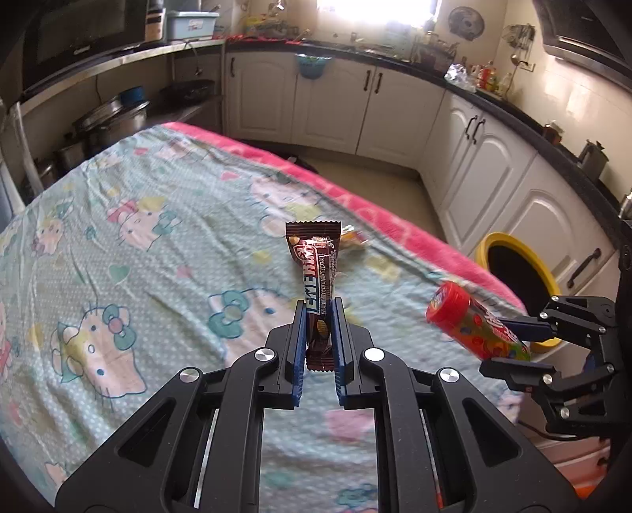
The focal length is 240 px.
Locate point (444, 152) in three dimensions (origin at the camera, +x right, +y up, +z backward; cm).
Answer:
(68.6, 52.6, -108.6)

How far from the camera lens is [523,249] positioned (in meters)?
0.41

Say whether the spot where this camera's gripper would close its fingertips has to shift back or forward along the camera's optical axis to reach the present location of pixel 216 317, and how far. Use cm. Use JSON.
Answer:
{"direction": "forward", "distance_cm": 5.4}

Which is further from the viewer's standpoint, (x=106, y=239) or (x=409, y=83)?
(x=409, y=83)

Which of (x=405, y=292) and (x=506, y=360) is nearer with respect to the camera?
(x=506, y=360)

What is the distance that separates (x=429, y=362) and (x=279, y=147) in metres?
1.52

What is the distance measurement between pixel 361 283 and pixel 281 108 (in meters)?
1.35

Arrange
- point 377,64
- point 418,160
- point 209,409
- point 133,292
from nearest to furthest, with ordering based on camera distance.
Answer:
point 209,409 → point 133,292 → point 377,64 → point 418,160

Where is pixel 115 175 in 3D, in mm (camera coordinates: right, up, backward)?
(-333, 126, -288)

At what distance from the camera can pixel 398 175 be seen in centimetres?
150.6

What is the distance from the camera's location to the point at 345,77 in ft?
3.51

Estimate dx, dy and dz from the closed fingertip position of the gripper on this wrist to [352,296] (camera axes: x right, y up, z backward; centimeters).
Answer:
(3.5, -0.7, -9.0)

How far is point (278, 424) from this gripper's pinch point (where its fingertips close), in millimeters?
91

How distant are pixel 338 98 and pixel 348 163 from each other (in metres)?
0.45

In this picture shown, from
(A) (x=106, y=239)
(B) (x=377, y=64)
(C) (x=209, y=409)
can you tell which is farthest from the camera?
(B) (x=377, y=64)

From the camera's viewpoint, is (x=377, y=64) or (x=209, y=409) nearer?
(x=209, y=409)

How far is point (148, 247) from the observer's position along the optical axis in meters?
0.22

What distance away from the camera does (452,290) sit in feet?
0.43

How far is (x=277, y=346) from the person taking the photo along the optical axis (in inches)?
3.46

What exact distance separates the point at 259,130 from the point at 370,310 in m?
1.46

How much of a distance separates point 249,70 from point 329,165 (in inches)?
31.00

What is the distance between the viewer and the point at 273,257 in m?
0.23

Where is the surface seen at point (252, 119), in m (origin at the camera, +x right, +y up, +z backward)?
(-0.388, 0.812, -1.308)

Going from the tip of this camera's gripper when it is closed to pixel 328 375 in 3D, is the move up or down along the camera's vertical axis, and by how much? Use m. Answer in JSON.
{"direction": "down", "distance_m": 0.060}

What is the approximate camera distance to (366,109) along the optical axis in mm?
1200

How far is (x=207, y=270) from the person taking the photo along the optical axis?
21.2 cm

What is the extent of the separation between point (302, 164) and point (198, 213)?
1.28 m
